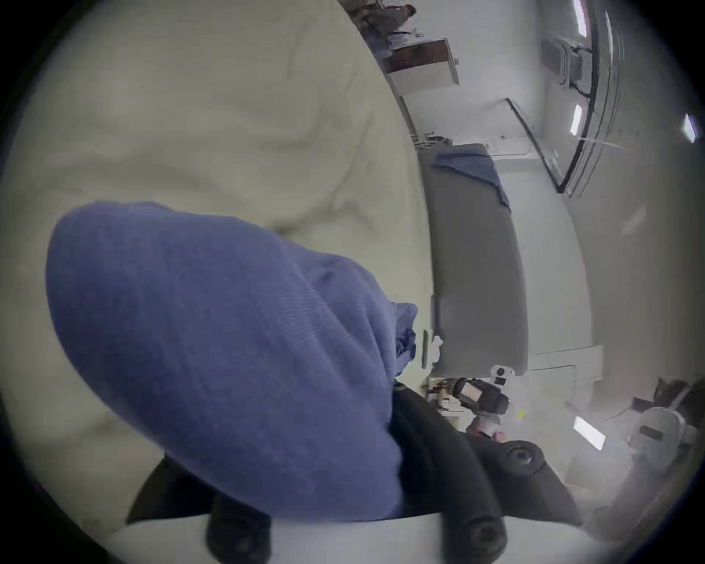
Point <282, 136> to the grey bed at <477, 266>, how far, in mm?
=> 1059
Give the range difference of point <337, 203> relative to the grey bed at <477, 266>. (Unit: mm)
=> -680
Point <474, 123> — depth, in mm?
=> 5306
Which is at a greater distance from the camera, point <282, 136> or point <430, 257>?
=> point <430, 257>
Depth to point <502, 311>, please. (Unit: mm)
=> 856
